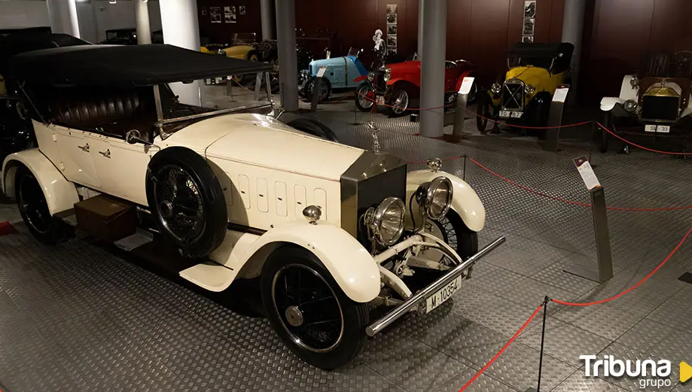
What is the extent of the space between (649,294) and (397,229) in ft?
6.90

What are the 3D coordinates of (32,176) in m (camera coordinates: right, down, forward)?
(-2.90, -0.18, 5.03)

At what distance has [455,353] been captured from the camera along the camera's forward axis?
3379 millimetres

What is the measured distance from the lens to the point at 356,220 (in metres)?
3.35

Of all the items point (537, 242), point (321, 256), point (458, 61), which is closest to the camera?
point (321, 256)

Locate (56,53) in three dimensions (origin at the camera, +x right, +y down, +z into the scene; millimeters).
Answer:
(-2540, -1247, 4760)

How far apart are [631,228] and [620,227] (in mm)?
93

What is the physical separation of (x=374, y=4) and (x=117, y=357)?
14732 mm

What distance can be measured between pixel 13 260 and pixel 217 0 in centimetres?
1927

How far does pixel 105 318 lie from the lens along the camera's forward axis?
3866 mm

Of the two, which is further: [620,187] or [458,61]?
[458,61]

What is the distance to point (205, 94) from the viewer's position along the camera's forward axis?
14435 mm

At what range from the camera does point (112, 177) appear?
14.9 ft

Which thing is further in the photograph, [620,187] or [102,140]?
[620,187]

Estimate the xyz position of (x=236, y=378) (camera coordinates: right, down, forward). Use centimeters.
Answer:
(-64, 106, 319)

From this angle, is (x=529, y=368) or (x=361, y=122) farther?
(x=361, y=122)

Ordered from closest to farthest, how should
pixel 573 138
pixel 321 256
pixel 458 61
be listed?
pixel 321 256 → pixel 573 138 → pixel 458 61

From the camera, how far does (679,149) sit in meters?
8.25

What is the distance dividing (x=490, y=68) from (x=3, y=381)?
13079 mm

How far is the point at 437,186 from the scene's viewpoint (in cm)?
353

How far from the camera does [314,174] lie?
3.43 m

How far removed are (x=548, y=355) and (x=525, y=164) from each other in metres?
4.65

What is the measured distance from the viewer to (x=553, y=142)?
27.4 feet
